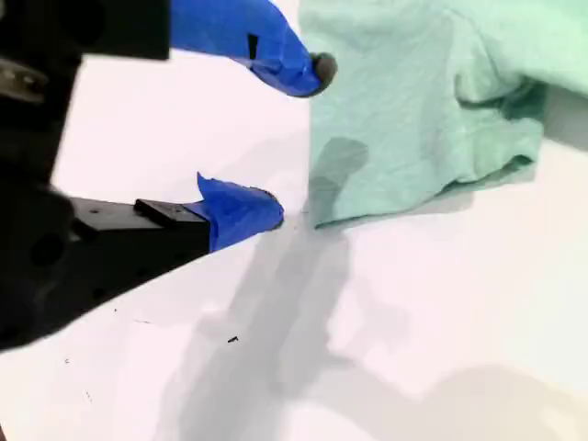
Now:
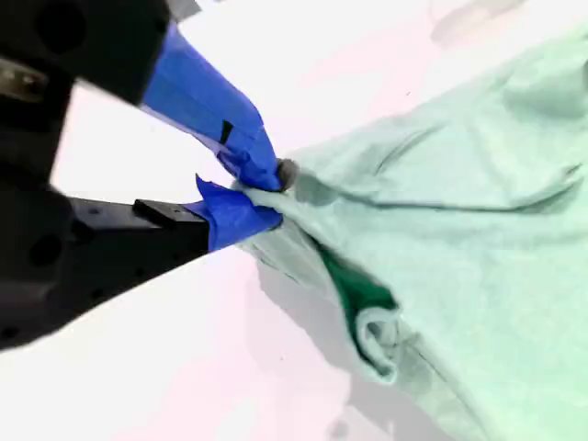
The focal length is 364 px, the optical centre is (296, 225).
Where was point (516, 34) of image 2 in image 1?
out of view
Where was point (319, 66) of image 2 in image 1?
out of view
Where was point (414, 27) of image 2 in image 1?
out of view
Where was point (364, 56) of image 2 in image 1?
out of view
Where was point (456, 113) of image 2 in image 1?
out of view
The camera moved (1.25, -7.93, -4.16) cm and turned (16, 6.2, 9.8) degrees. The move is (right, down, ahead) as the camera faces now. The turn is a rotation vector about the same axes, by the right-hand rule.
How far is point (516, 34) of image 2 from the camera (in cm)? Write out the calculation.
Same point in image 1: out of view, so can't triangulate
Estimated depth ≈ 16.3 cm
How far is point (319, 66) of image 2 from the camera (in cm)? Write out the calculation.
Same point in image 1: out of view, so can't triangulate
Estimated depth ≈ 24.7 cm
